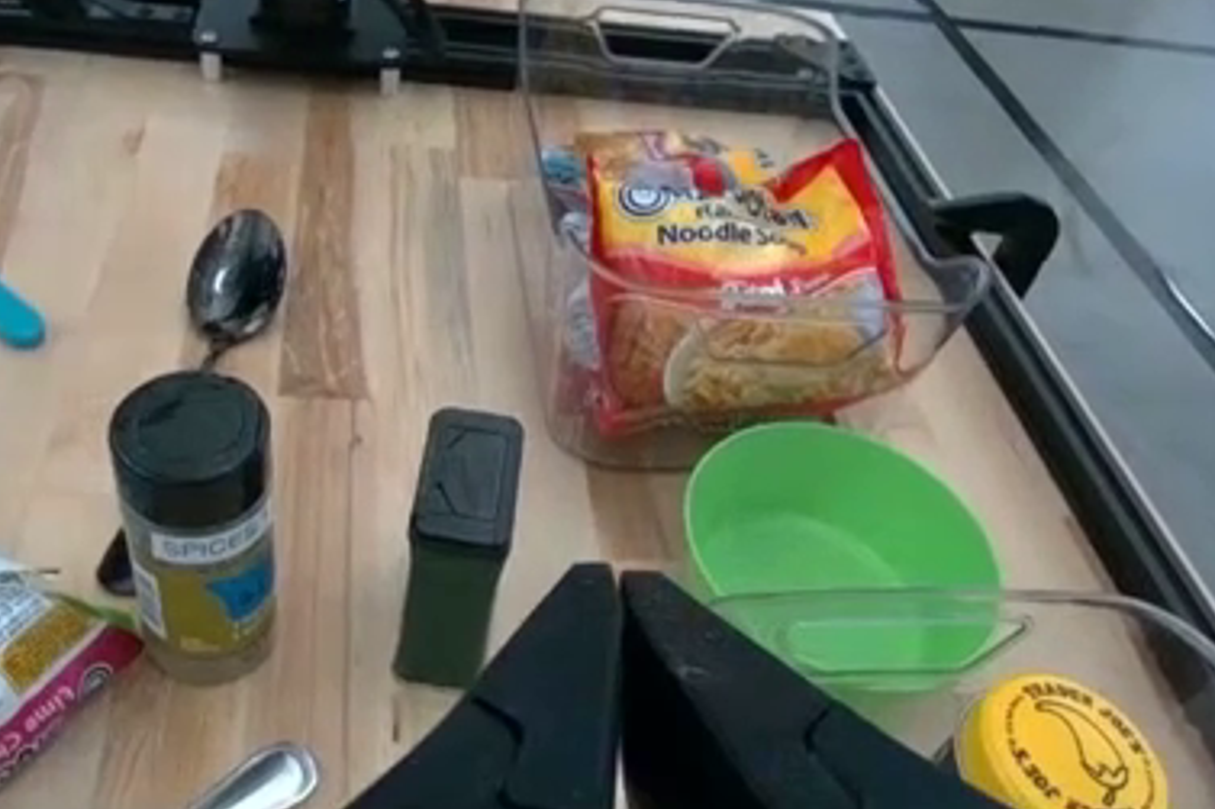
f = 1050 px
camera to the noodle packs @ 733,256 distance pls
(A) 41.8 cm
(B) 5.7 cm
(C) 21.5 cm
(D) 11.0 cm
(A)
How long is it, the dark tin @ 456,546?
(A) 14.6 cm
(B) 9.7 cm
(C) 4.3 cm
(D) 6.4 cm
(B)
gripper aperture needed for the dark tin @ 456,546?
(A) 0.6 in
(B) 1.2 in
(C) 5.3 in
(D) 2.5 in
(B)
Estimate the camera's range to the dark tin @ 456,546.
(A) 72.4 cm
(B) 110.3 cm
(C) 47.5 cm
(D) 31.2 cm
(D)
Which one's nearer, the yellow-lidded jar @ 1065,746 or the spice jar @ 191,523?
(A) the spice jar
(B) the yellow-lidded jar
(B)
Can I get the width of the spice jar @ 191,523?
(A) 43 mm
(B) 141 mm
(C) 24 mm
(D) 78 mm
(A)
